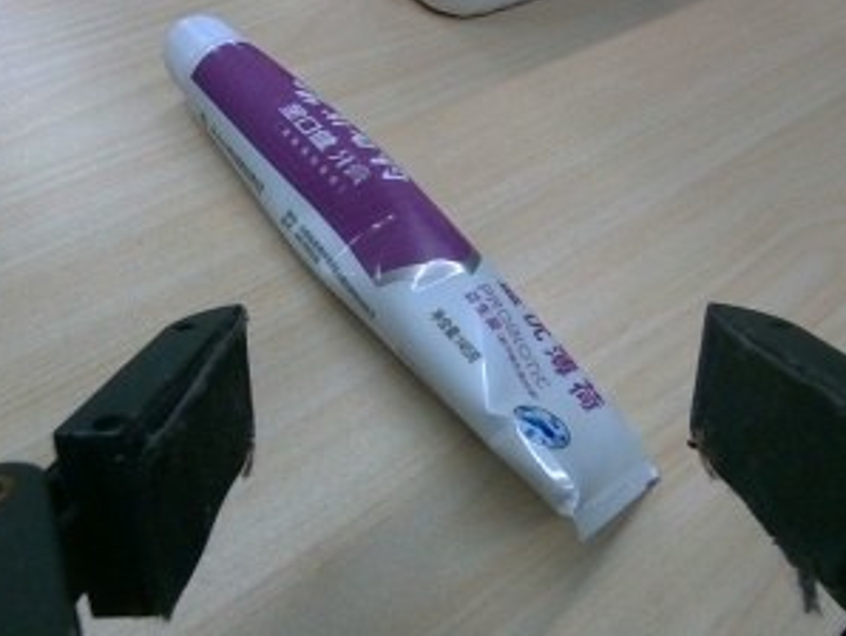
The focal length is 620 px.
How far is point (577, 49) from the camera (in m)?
0.258
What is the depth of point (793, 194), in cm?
21.6
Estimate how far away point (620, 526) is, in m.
0.142
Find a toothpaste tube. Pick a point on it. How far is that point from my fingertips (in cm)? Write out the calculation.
Where the fingertips would meet: pixel (478, 336), depth ≈ 11.4 cm
Toothpaste tube: pixel (393, 239), depth ≈ 15.6 cm
Forward = object depth − fingertip depth = 15.6 − 11.4 = 4.2 cm
Right of the fingertips ≈ -1.8 cm
Down from the fingertips ≈ -2.2 cm
Straight-line distance = √(forward² + right² + down²) = √(4.2² + (-1.8)² + (-2.2)²) = 5.1 cm
